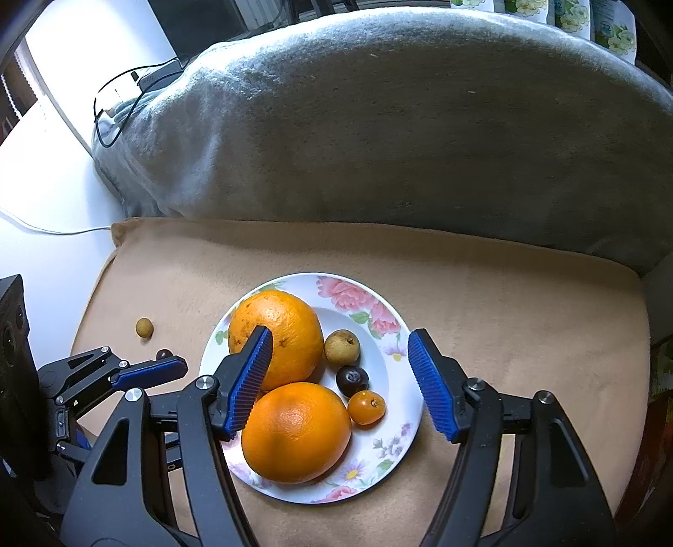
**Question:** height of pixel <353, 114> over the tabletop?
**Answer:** 12.2cm

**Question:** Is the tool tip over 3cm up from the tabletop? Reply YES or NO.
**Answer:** YES

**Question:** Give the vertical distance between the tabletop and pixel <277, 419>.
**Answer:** 6.5cm

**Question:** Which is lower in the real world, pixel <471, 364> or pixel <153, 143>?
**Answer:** Pixel <471, 364>

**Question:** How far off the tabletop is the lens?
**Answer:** 20.2cm

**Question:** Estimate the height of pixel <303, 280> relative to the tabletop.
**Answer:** 2.5cm

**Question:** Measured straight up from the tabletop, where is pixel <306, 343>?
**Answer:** 4.7cm

